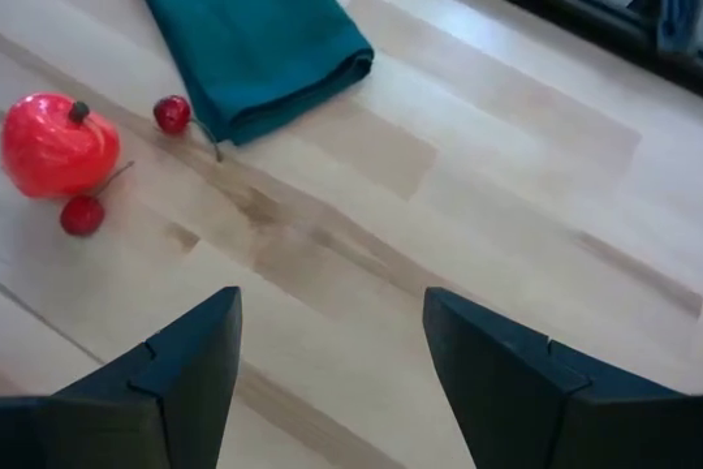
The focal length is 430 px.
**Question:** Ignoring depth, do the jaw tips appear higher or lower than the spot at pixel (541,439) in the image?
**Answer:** The jaw tips are higher in the image.

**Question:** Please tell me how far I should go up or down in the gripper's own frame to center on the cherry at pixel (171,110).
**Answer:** Target offset 3.6 cm up.

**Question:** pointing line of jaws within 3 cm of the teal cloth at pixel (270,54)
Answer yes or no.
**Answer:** No

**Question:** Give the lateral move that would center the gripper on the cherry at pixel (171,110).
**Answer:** Roughly 9.2 cm to the left.

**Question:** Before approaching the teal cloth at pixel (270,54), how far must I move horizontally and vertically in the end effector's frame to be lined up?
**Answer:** Move the gripper 3.4 cm to the left and 6.9 cm up.

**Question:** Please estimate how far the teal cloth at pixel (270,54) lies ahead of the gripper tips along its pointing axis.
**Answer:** 20.8 cm forward.

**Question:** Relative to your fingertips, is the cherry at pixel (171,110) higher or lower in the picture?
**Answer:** In the picture, the cherry at pixel (171,110) appears higher than the fingertips.

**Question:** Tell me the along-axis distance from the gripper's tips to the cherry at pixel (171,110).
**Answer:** 17.0 cm or so.

